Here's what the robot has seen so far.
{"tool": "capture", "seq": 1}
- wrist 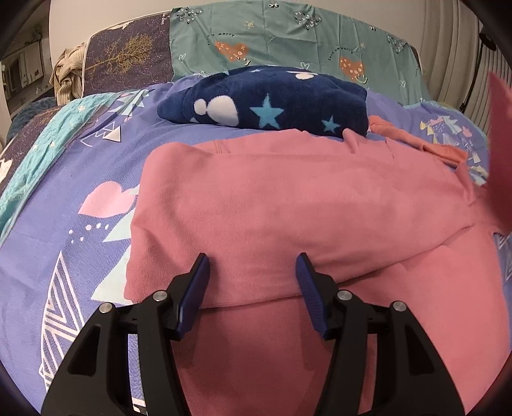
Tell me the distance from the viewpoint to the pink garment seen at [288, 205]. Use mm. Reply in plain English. The pink garment seen at [288, 205] appears at a camera distance of 145 millimeters.
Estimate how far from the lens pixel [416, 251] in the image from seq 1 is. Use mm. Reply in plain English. The depth of pixel [416, 251] in the image from seq 1 is 114 millimeters.
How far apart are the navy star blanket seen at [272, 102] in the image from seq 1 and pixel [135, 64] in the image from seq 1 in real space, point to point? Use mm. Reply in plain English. Measured in 3D, the distance from the navy star blanket seen at [272, 102] in the image from seq 1 to pixel [135, 64] in the image from seq 1 is 868 millimeters.
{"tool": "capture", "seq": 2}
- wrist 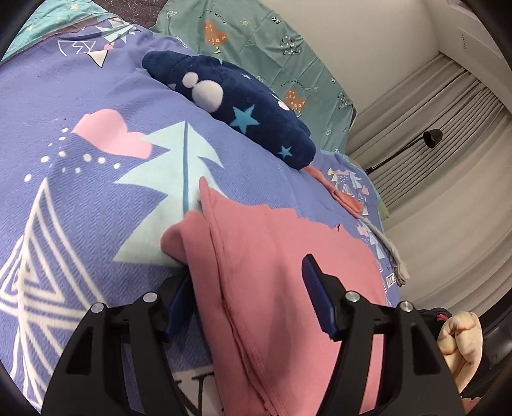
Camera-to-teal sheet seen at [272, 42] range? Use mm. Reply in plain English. The teal sheet seen at [272, 42] sits 715 millimeters from the camera.
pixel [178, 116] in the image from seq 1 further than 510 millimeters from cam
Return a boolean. false
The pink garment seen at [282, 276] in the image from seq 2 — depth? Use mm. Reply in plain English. The pink garment seen at [282, 276] in the image from seq 2 lies at roughly 138 millimeters from the camera.
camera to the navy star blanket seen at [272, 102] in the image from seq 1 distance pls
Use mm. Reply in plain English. The navy star blanket seen at [272, 102] in the image from seq 1 sits 257 millimeters from the camera.
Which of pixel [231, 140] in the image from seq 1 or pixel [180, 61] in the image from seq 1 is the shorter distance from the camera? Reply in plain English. Out of pixel [231, 140] in the image from seq 1 and pixel [180, 61] in the image from seq 1, closest to the camera is pixel [231, 140] in the image from seq 1.
